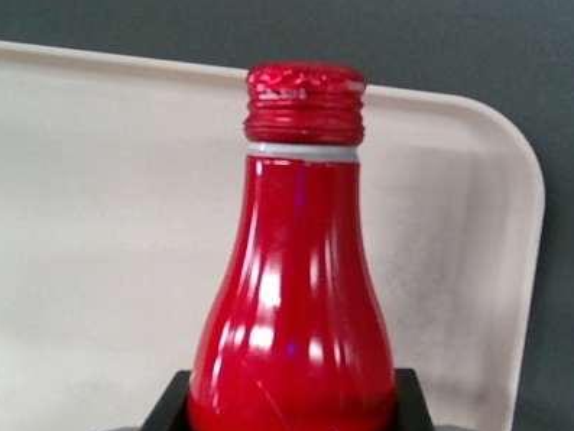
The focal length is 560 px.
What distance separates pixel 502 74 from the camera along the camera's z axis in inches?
7.81

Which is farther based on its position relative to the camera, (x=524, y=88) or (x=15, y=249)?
(x=15, y=249)

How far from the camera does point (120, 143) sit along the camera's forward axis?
0.22m

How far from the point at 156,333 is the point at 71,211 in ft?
0.20

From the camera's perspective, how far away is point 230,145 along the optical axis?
21.6 cm

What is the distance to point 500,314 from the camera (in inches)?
7.63

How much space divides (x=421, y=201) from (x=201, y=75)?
9.6 cm

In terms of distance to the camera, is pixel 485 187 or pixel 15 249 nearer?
pixel 485 187

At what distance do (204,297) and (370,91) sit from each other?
0.326 feet

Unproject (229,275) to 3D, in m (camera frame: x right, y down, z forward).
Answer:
(-0.013, 0.014, 0.128)

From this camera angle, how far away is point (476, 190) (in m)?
0.20

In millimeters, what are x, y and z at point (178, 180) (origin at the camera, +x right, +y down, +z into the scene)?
(-42, -14, 219)

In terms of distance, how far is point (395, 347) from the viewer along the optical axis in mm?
202

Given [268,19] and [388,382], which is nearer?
[388,382]

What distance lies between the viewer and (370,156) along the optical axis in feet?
0.68

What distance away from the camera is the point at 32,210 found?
0.23m

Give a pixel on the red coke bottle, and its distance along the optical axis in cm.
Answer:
(294, 323), 11.6 cm

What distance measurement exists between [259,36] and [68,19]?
3.16 inches
